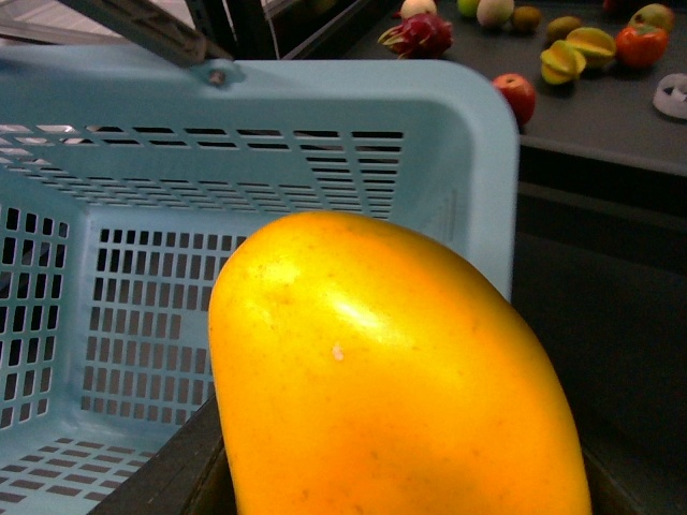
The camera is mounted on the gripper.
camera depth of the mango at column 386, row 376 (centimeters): 6
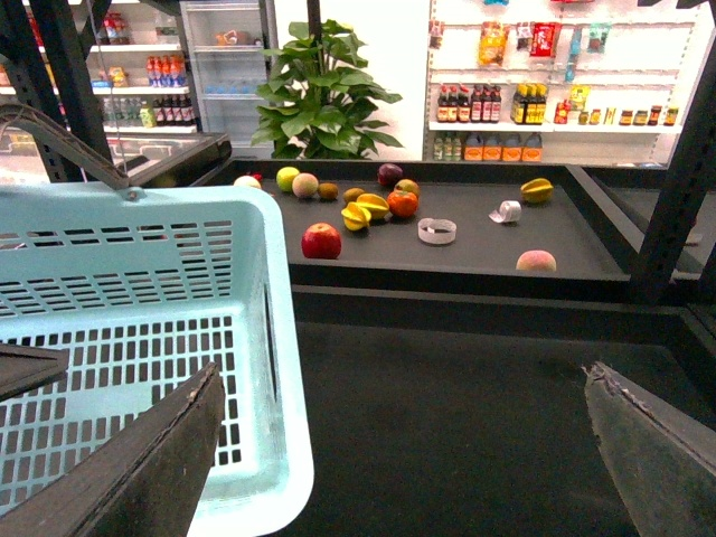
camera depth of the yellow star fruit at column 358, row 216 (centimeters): 120
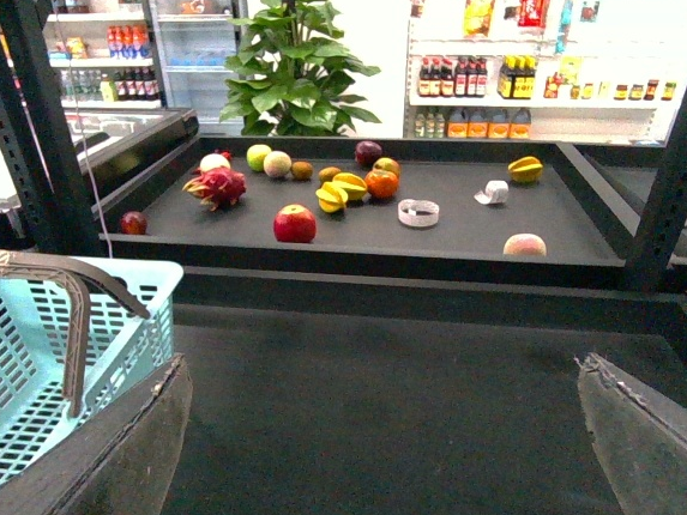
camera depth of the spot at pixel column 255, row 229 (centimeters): 115
